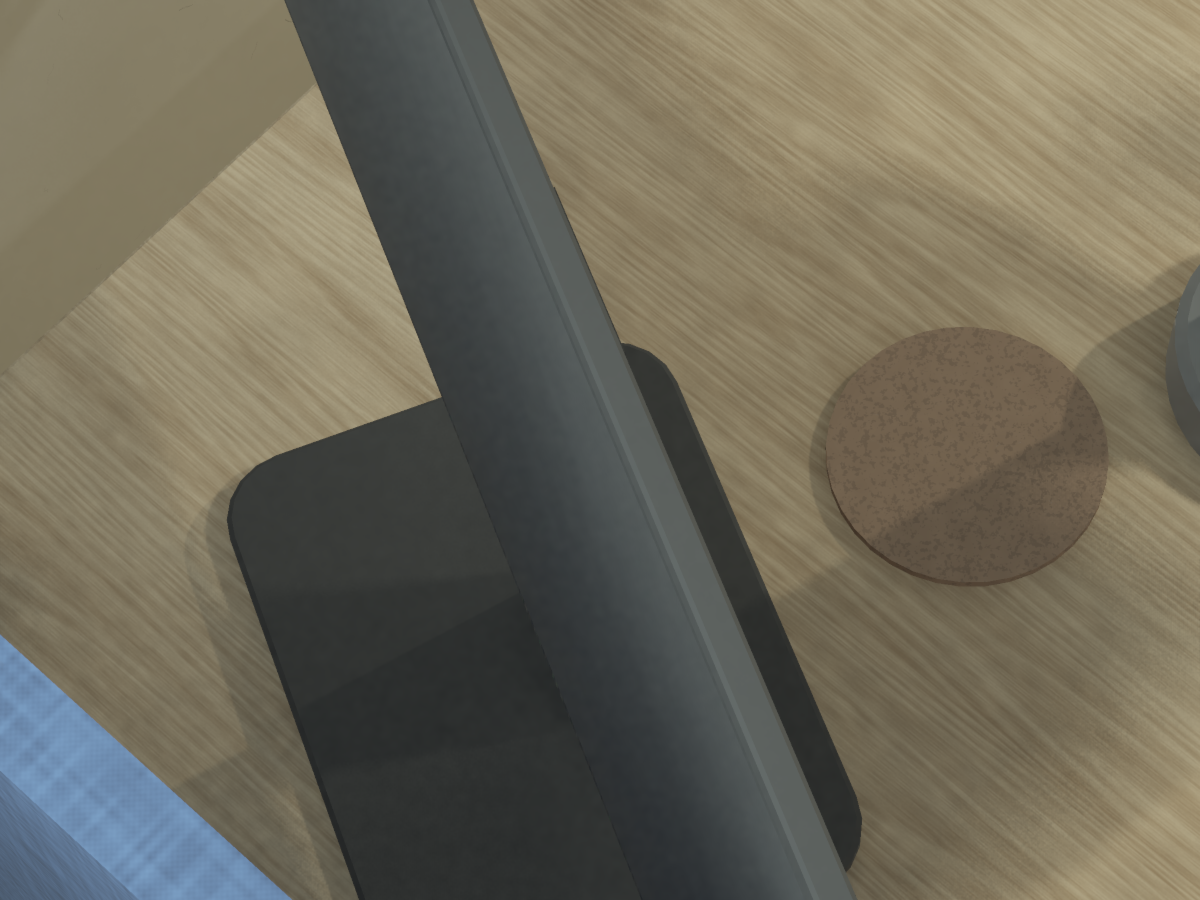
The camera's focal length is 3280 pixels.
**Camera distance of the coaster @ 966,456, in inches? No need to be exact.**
46 in

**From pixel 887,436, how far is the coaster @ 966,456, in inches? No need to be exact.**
1 in

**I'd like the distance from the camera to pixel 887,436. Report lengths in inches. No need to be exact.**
46 in

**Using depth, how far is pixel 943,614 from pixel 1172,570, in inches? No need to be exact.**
3 in

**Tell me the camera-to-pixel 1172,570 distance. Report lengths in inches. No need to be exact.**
45 in

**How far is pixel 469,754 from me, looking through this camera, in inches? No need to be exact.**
44 in

